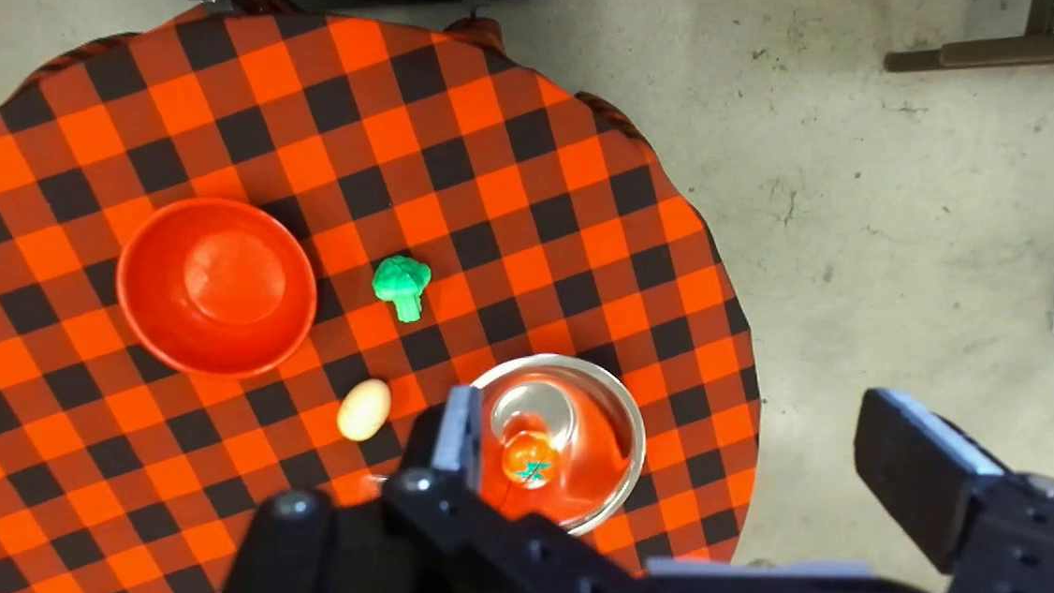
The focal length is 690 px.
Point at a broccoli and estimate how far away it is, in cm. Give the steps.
Position in the image: (401, 283)
Edges: (394, 307), (407, 256)
Apparent size = √((407 - 394)² + (307 - 256)²) = 53 px
Physical size ≈ 4.9 cm
Depth = focal length · physical size / apparent size = 690 · 4.9 / 53 = 63.8 cm
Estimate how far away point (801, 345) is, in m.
1.527
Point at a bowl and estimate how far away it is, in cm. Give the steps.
Position in the image: (219, 286)
Edges: (206, 374), (226, 199)
Apparent size = √((226 - 206)² + (374 - 199)²) = 176 px
Physical size ≈ 15.9 cm
Depth = focal length · physical size / apparent size = 690 · 15.9 / 176 = 62.3 cm
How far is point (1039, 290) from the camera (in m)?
1.565
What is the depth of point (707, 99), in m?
1.331
